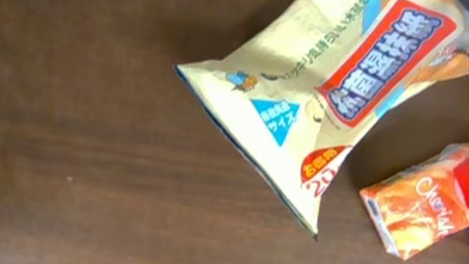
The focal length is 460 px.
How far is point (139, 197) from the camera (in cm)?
33.5
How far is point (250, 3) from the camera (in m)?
0.325
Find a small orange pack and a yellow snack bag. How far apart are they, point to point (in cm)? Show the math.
Small orange pack: at (419, 212), depth ≈ 29.9 cm
Yellow snack bag: at (391, 30), depth ≈ 28.0 cm
Gap across the image ≈ 11.7 cm
Depth gap = 29.9 − 28.0 = 1.9 cm
Straight-line distance = √(gap across the image² + depth gap²) = √(11.7² + 1.9²) = 11.9 cm
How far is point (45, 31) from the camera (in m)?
0.329
